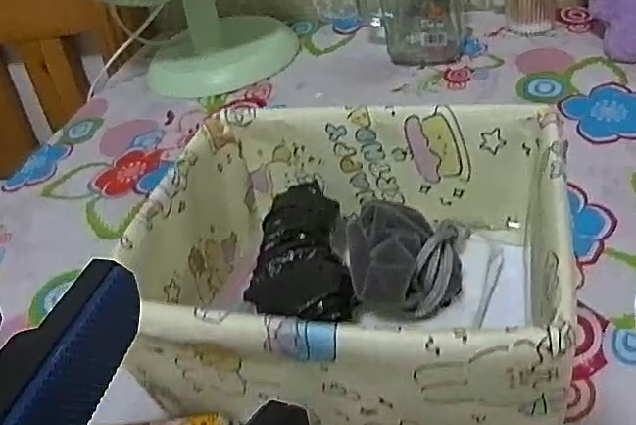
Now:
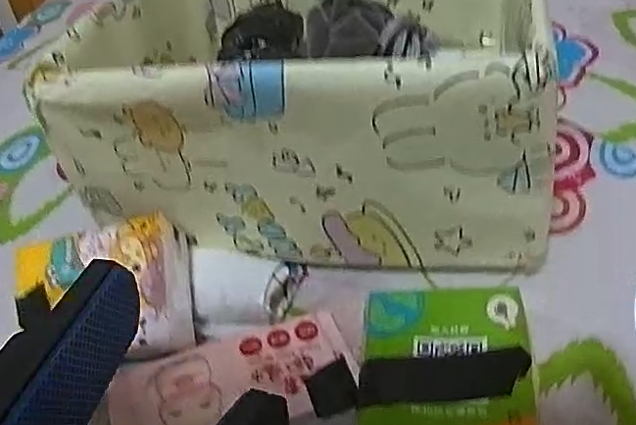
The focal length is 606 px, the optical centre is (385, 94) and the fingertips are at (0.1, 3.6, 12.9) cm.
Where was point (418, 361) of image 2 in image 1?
out of view
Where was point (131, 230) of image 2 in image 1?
out of view
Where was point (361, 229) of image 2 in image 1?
out of view
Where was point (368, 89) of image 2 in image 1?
[411, 354]
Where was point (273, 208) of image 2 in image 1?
[321, 416]
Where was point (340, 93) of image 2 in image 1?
[386, 355]
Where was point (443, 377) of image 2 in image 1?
out of view
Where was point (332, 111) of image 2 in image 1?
[378, 365]
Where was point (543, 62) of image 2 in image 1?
[565, 330]
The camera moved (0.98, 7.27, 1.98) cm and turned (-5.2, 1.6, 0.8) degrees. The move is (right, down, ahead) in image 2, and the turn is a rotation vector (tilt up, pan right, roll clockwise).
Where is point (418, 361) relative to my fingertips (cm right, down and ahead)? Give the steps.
In image 1: out of view, so can't triangulate
Depth by eye ≈ 17.7 cm
Right of the camera ≈ 1.0 cm
Down from the camera ≈ 8.4 cm
From the fingertips = (right, down, depth) - fingertips = (1.0, 8.4, 17.7) - (0.1, 3.6, 12.9) = (0.9, 4.8, 4.8) cm
Between the fingers? no
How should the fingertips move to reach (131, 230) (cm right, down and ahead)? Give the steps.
In image 1: out of view, so can't triangulate
Depth by eye ≈ 21.4 cm
Right of the camera ≈ -9.8 cm
Down from the camera ≈ 5.2 cm
From the fingertips = (right, down, depth) - fingertips = (-9.8, 5.2, 21.4) - (0.1, 3.6, 12.9) = (-9.9, 1.6, 8.5) cm
Between the fingers? no
